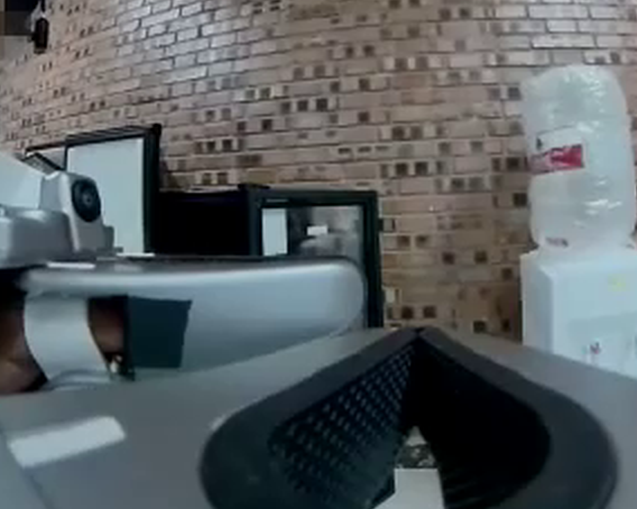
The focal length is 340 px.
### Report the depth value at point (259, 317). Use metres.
That's 0.105 metres.

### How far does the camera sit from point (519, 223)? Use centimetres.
Around 93.2 centimetres.

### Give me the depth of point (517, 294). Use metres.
Looks like 0.975 metres.

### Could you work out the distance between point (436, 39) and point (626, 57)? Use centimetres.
Best guess: 69.3 centimetres.

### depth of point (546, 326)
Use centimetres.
The camera is 64.3 centimetres from point (546, 326).

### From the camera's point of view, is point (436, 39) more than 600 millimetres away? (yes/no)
yes

